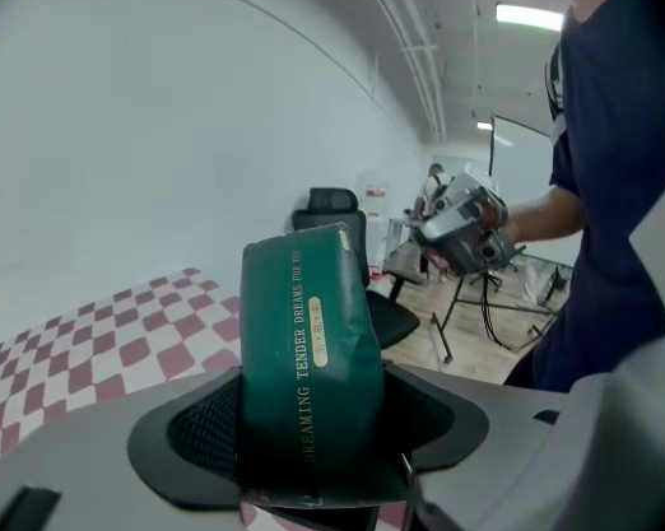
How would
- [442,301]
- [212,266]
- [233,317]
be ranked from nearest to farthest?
[233,317]
[212,266]
[442,301]

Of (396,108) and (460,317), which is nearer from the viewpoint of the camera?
(460,317)

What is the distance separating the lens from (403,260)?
297.7cm

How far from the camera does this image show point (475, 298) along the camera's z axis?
6.651 ft

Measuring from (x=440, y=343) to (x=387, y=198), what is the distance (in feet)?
4.42

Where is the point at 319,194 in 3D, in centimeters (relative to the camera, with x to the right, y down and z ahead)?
(-7.9, -44.5, 115.5)

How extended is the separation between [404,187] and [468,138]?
2436 millimetres

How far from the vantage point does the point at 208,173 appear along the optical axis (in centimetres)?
65.9

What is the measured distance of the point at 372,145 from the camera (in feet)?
6.04

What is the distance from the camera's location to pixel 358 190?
67.48 inches

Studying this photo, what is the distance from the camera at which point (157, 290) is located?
49.3cm

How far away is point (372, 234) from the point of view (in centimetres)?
173.8

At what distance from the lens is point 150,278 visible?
0.55 m

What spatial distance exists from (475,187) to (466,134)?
4.99 metres

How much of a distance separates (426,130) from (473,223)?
16.466 ft

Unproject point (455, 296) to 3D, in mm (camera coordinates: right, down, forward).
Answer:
(889, 214, 1269)

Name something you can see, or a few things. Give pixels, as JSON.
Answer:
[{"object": "packet", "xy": [308, 353]}]

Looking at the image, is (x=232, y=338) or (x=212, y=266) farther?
(x=212, y=266)
